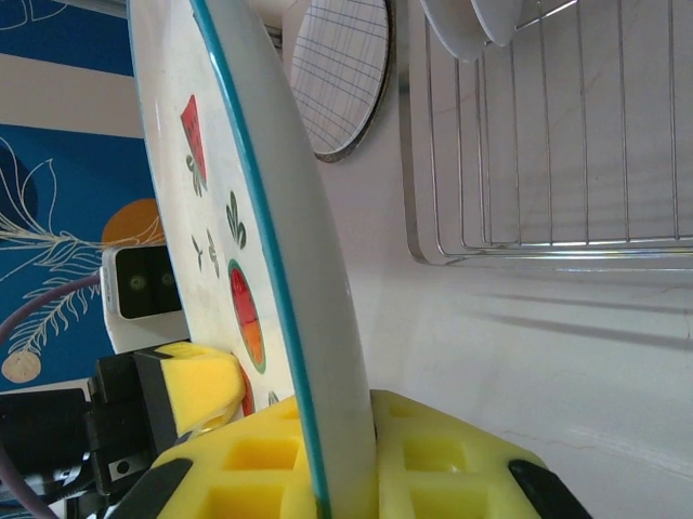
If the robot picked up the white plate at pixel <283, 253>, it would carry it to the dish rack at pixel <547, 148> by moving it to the right in the frame.
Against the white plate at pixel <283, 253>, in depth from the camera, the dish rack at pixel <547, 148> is farther.
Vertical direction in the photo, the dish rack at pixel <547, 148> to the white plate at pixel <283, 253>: down.
